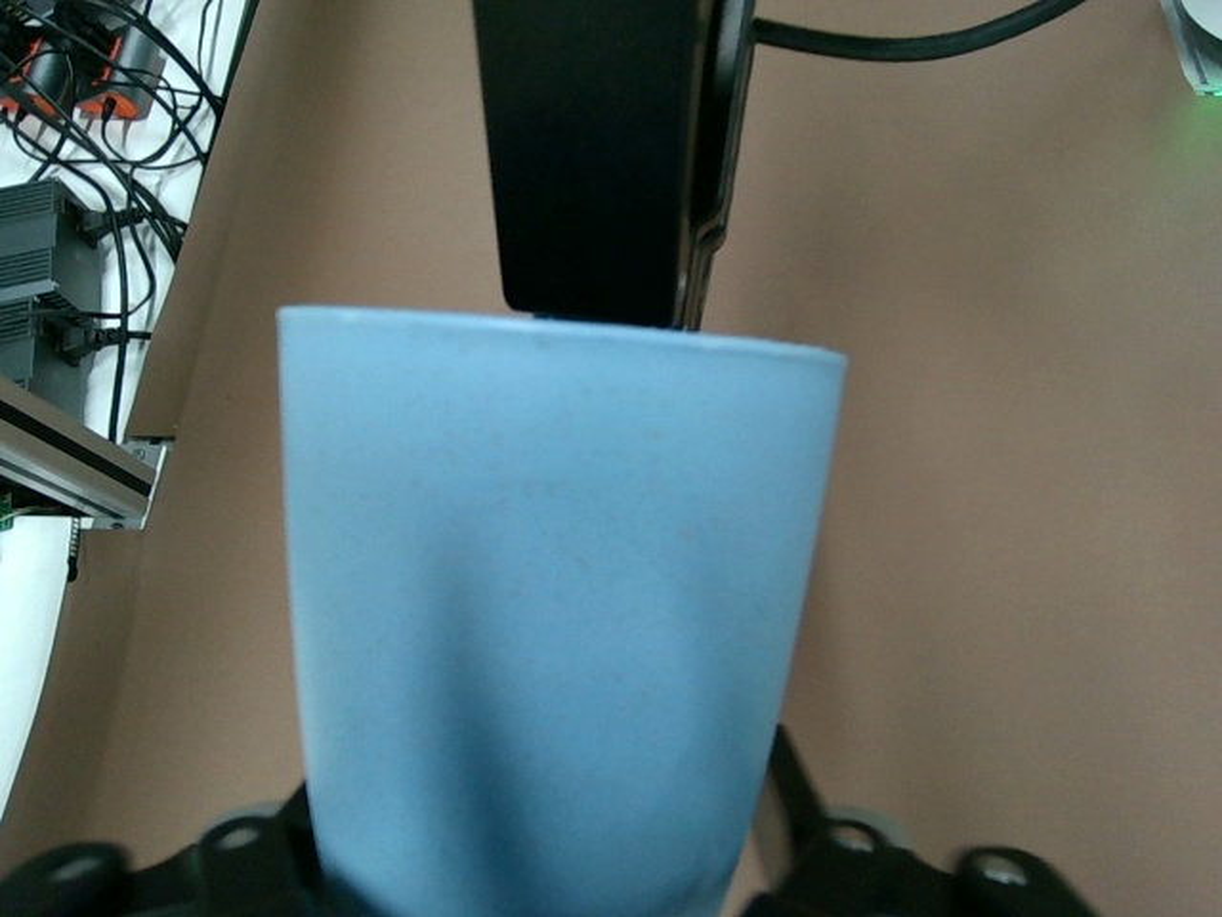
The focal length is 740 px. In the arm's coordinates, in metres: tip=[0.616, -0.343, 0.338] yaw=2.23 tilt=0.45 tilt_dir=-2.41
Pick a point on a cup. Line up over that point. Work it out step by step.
Cup: pixel (554, 610)
Going straight down, the gripper lands at: (570, 746)
Error right in the picture ≈ 0.006 m, after correcting for the viewing angle (in raw pixels, the point is left of the landing spot)
Error up in the picture ≈ 0.017 m
Picture right, in the arm's axes = (cos(yaw), sin(yaw)) = (cos(2.23), sin(2.23)) = (-0.612, 0.790)
Picture up, in the arm's axes = (-sin(yaw), cos(yaw)) = (-0.790, -0.612)
Move = error right × picture right + error up × picture up = 0.006 × (-0.612, 0.790) + 0.017 × (-0.790, -0.612) = (-0.017, -0.006) m
Target = tip + move = (0.616, -0.343) + (-0.017, -0.006) = (0.599, -0.349) m
Distance to move = √((-0.017)² + (-0.006)²) = 0.018 m
Lined up before moving (within 0.02 m)? 0.018 < 0.02, so yes
